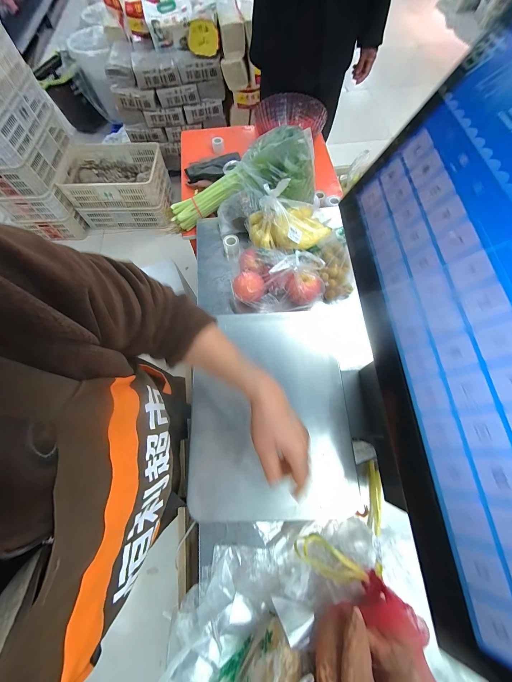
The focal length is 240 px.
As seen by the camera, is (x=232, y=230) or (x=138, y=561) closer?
(x=138, y=561)

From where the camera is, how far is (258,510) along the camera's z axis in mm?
409

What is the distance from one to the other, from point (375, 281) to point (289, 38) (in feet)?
5.491

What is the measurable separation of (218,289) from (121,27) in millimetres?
2282

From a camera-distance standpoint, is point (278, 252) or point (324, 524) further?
point (278, 252)

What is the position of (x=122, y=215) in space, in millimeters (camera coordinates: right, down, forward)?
(-1014, -951, 1853)

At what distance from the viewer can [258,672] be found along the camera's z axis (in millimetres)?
329

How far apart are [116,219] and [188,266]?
0.708 meters

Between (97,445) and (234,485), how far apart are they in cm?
28.4

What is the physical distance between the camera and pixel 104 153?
1812mm

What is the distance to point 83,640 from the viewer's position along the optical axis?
0.211m

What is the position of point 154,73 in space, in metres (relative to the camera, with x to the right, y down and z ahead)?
(-0.624, -1.647, 1.509)

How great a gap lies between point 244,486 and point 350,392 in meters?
0.294

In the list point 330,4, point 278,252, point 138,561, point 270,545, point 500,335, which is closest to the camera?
point 500,335

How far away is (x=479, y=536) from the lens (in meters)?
0.139

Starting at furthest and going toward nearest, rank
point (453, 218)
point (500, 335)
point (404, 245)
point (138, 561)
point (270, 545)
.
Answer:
point (270, 545) → point (138, 561) → point (404, 245) → point (453, 218) → point (500, 335)

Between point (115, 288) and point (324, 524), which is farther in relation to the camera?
point (324, 524)

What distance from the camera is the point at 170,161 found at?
1993mm

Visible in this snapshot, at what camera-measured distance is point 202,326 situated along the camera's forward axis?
0.340m

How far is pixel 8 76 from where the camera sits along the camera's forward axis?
4.497ft

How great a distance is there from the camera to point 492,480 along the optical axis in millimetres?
137

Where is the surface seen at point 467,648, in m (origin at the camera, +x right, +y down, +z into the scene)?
(0.121, 0.176, 0.140)

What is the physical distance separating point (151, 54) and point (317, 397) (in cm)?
227.9
